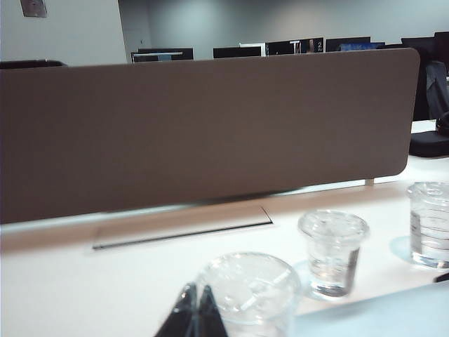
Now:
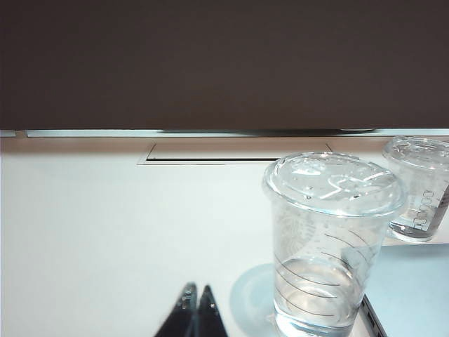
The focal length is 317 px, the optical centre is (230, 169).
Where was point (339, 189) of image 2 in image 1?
[250, 294]
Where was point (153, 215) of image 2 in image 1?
[102, 312]
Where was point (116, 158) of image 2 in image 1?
[60, 250]
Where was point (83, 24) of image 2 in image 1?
[21, 126]
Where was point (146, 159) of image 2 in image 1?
[92, 247]
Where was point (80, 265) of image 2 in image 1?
out of view
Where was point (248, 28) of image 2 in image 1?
[179, 117]
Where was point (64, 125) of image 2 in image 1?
[4, 220]
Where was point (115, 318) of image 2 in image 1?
out of view
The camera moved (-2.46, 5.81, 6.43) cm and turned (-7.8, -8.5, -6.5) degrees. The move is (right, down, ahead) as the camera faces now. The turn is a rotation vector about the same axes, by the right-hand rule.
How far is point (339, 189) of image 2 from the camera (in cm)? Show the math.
Match in image 1: (250, 294)
Lens distortion: small
Without the rotation = (250, 294) rotated by (7.8, 8.5, 6.5) degrees = (284, 252)
Shift in y = 252 - 189 = 63 px
Pixels from centre = 252 - 169 = 83 px
Depth = (focal length * move down - pixels from centre * move ahead) / shift = (317 * 5.81 - 83 * 6.43) / 63 = (1841.77 - 533.69) / 63 = 1308.08 / 63 = 20.8 cm
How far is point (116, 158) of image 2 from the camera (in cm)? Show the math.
Match in image 1: (60, 250)
Lens distortion: small
Without the rotation = (60, 250) rotated by (7.8, 8.5, 6.5) degrees = (114, 186)
Shift in y = 186 - 158 = 28 px
Pixels from centre = 186 - 169 = 17 px
Depth = (focal length * move down - pixels from centre * move ahead) / shift = (317 * 5.81 - 17 * 6.43) / 28 = (1841.77 - 109.31) / 28 = 1732.46 / 28 = 61.9 cm
